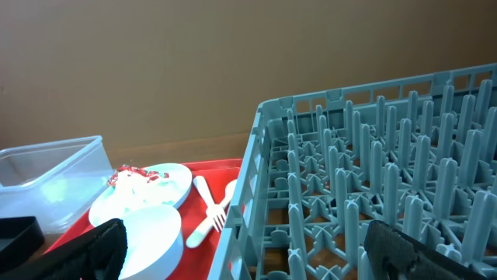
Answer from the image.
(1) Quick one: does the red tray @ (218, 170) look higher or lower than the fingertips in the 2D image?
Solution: higher
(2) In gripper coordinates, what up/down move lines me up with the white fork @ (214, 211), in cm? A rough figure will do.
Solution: 19 cm down
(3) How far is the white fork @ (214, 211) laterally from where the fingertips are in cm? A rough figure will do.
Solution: 5 cm to the left
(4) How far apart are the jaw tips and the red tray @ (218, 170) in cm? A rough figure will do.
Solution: 41 cm
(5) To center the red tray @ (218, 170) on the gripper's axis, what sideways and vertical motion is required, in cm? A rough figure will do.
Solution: 6 cm to the left; 20 cm down
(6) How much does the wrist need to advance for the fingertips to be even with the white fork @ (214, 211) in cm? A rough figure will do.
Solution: 23 cm
